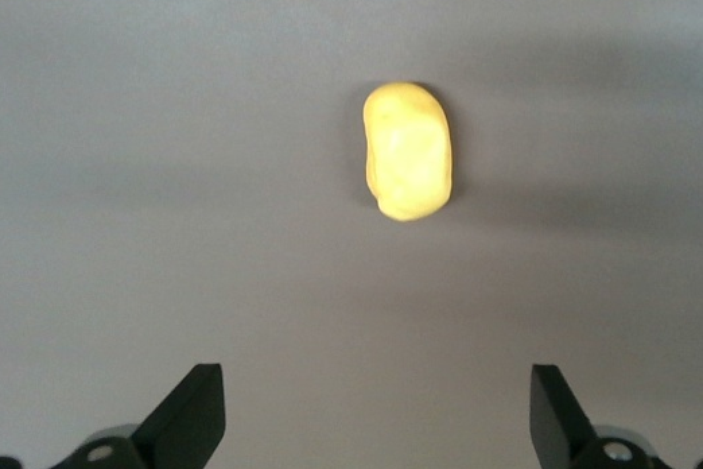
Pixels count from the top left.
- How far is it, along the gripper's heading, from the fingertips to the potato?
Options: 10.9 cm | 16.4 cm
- 16.4 cm
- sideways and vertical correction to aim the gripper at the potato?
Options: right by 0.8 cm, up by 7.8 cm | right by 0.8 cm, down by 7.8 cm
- right by 0.8 cm, up by 7.8 cm
